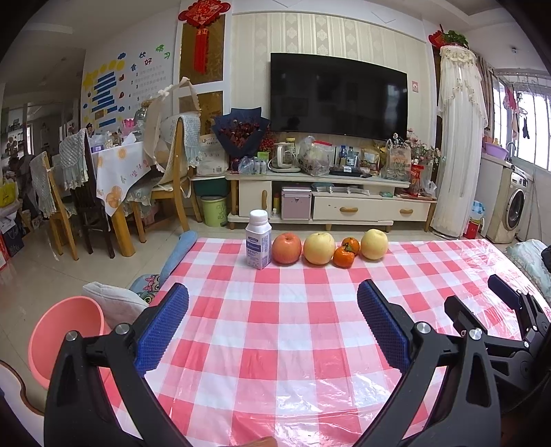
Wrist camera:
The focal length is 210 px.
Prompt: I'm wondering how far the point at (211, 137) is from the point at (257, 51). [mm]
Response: 873 mm

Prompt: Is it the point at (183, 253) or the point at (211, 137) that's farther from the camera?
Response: The point at (211, 137)

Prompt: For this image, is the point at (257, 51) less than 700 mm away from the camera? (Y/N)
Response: N

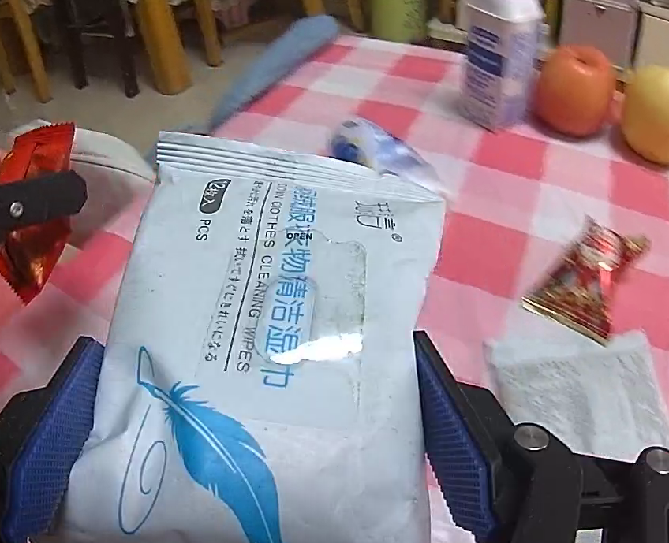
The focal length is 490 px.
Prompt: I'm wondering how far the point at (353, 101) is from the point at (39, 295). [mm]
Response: 304 mm

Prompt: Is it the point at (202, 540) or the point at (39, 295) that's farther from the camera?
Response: The point at (39, 295)

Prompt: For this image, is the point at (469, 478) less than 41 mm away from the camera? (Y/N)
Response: N

